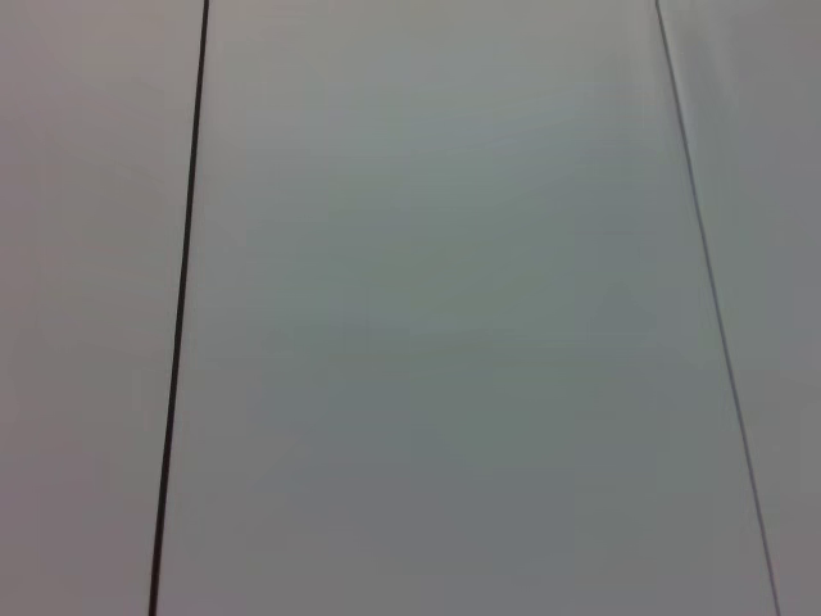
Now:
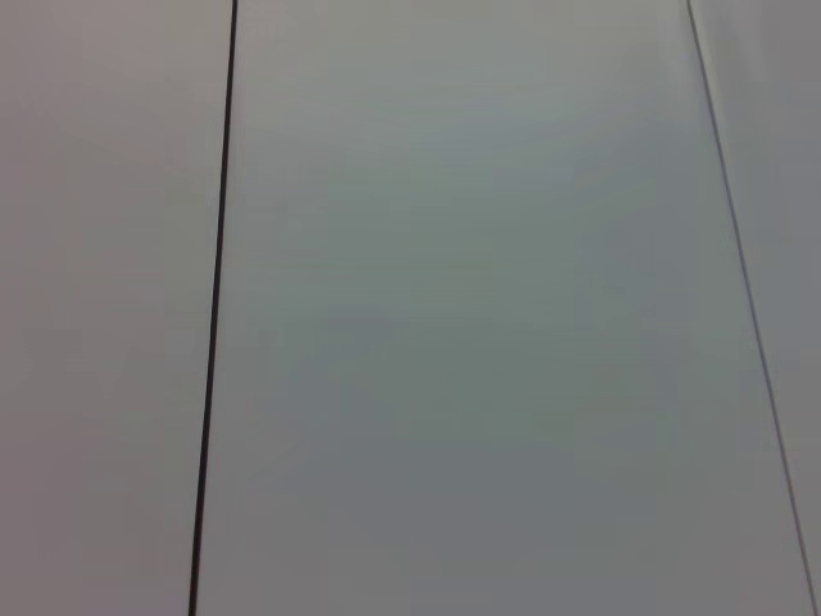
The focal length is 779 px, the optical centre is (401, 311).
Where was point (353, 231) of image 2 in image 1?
[323, 240]
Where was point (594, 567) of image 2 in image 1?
[563, 580]
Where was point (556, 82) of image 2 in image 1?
[528, 93]
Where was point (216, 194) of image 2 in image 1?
[183, 201]
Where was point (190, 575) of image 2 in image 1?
[151, 591]
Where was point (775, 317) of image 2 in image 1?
[744, 329]
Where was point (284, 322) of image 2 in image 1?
[251, 332]
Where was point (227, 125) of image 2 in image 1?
[196, 131]
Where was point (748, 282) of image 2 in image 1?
[717, 294]
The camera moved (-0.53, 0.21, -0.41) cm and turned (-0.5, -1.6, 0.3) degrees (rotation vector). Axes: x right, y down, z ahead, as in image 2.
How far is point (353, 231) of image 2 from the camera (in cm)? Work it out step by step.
Same point in image 1: (323, 240)
Lens distortion: small
With the camera's turn undone = (323, 240) rotated by (0.5, 1.6, -0.3) degrees = (344, 234)
Shift in x = 344 - 353 = -9 px, too small to triangulate
Depth ~ 48.9 cm
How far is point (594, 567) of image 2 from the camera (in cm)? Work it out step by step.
Same point in image 1: (563, 580)
Lens distortion: small
With the camera's turn undone = (563, 580) rotated by (0.5, 1.6, -0.3) degrees = (587, 573)
Shift in x = 587 - 594 = -7 px, too small to triangulate
Depth ~ 46.1 cm
